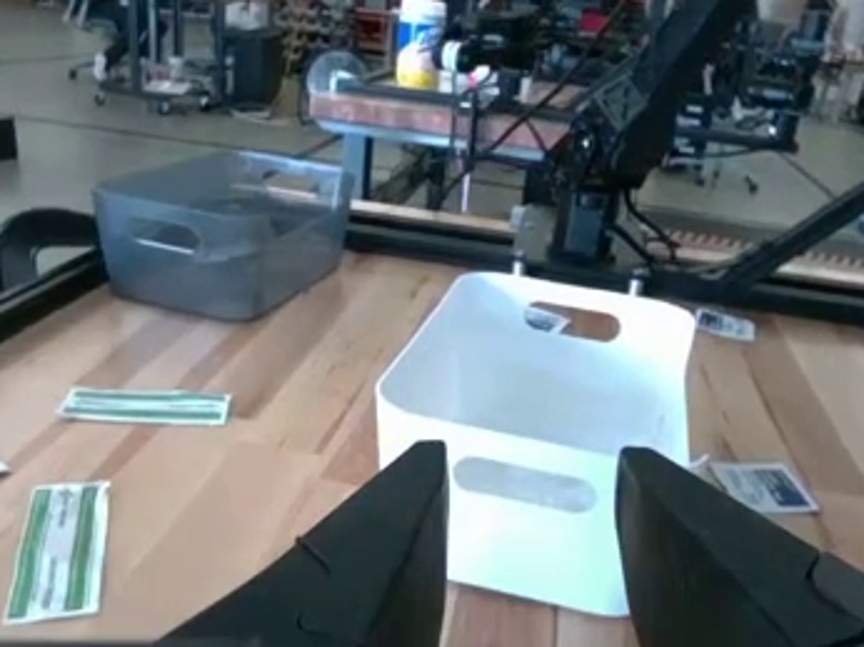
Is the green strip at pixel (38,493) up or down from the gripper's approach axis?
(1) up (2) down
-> (2)
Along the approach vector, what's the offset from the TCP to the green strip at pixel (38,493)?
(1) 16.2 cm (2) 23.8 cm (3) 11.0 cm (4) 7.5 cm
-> (2)
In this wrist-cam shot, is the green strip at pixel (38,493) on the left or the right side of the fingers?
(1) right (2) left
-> (2)
